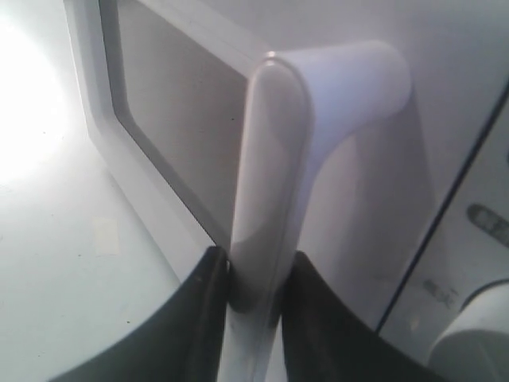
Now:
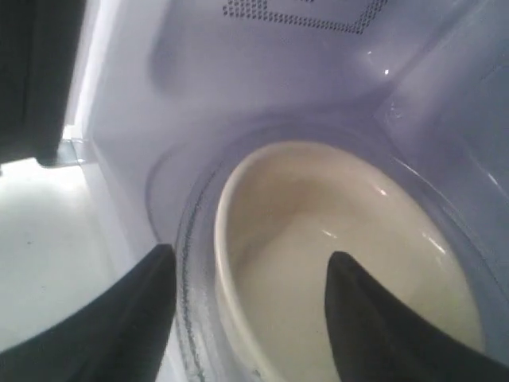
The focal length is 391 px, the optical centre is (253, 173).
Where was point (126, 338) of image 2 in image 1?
on the gripper
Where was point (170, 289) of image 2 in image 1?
on the gripper
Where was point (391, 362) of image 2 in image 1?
on the gripper
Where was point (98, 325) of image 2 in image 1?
on the gripper
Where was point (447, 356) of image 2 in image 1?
on the gripper
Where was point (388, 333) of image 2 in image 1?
on the gripper
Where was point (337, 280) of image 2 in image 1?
on the gripper
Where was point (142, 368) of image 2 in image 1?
on the gripper
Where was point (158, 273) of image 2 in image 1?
on the gripper
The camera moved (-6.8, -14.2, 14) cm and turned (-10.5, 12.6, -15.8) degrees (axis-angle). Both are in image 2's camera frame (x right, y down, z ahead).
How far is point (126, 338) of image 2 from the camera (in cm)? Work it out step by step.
Match in image 1: it moves with the camera, so can't triangulate
Depth by eye ≈ 7.2 cm
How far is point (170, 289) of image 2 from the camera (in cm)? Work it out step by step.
Match in image 1: it moves with the camera, so can't triangulate
Depth by eye ≈ 10.4 cm
